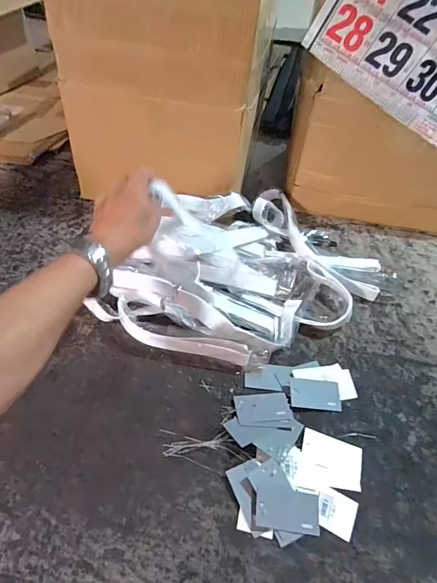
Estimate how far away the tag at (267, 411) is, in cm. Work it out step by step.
Edge pixels: (236, 415), (292, 411)
Physical span ≈ 7.5 cm
Apparent span = √((292 - 236)² + (415 - 411)²) = 56 px
Focal length ≈ 370 px
Distance from the camera = focal length × physical span / apparent span = 370 × 7.5 / 56 = 49.6 cm
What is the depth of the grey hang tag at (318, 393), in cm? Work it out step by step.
Edge pixels: (289, 392), (339, 397)
Physical span ≈ 6.9 cm
Apparent span = √((339 - 289)² + (397 - 392)²) = 50 px
Distance from the camera = focal length × physical span / apparent span = 370 × 6.9 / 50 = 51.1 cm
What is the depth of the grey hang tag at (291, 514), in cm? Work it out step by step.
Edge pixels: (255, 506), (318, 514)
Physical span ≈ 7.1 cm
Apparent span = √((318 - 255)² + (514 - 506)²) = 64 px
Distance from the camera = focal length × physical span / apparent span = 370 × 7.1 / 64 = 41.0 cm
